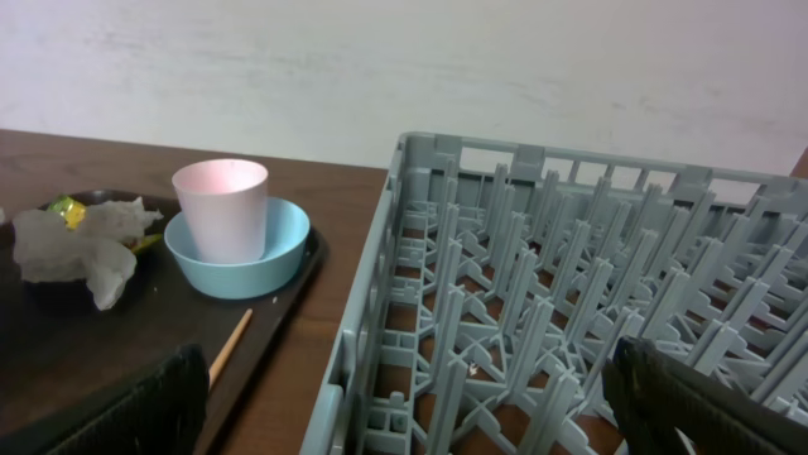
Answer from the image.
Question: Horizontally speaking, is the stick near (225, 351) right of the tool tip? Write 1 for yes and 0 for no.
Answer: 0

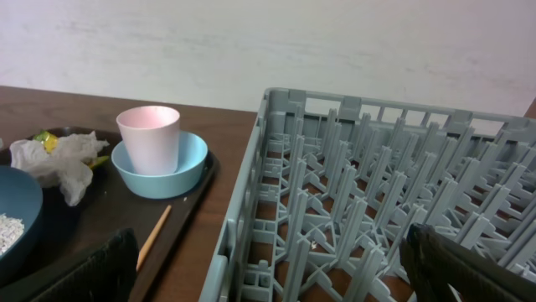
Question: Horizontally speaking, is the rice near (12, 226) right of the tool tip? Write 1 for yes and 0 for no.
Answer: 0

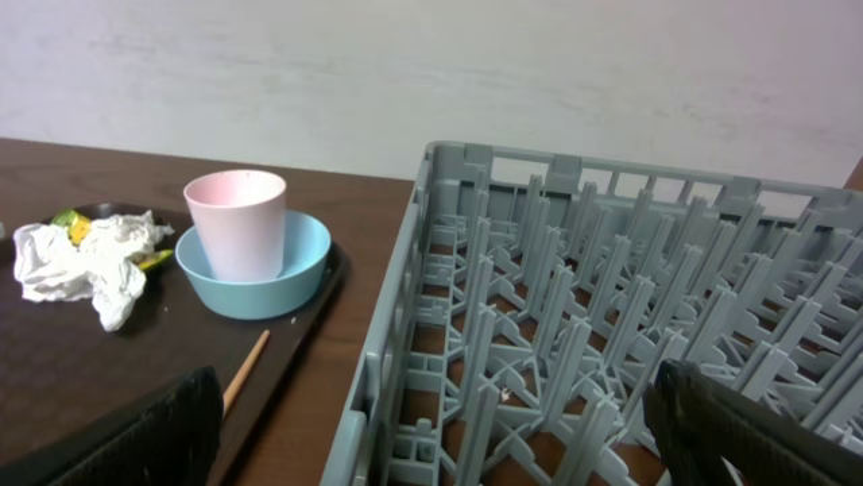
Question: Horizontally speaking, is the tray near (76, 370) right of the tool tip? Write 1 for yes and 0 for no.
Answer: 0

